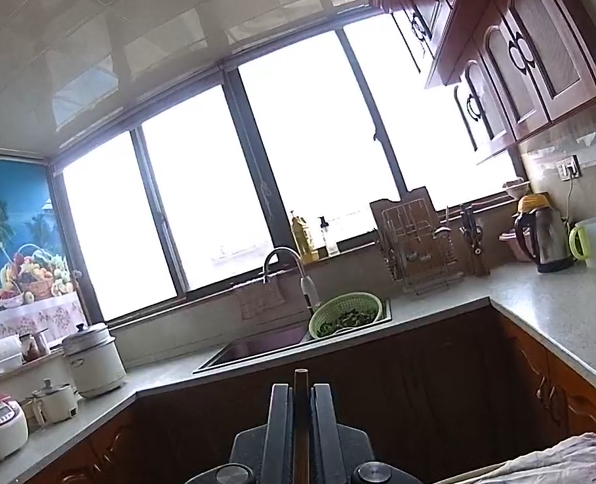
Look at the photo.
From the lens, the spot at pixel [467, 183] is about 1.95 m away.
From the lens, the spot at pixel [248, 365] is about 1.41 m away.
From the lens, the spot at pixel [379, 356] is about 1.32 m away.
